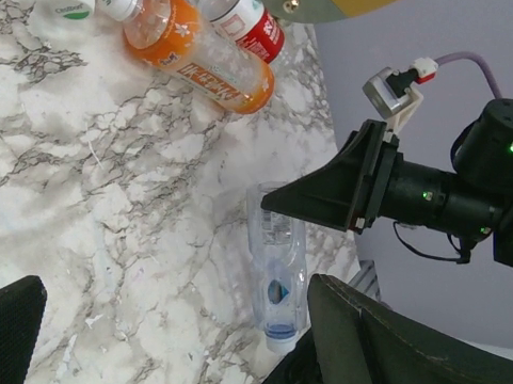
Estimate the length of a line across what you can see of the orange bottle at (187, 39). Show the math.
Actual span: about 5.5 cm
Endpoints: (168, 73), (200, 17)
Apparent span = sqrt((200 - 168)^2 + (73 - 17)^2) = 64 px
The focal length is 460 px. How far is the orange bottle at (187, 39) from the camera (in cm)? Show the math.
Distance from the camera = focal length * actual span / apparent span = 460 * 5.5 / 64 = 39.5 cm
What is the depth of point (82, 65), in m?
0.38
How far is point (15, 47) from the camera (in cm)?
33.2
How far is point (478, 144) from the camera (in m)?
0.37
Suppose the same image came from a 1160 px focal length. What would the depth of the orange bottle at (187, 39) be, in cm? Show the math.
Distance from the camera = focal length * actual span / apparent span = 1160 * 5.5 / 64 = 99.7 cm
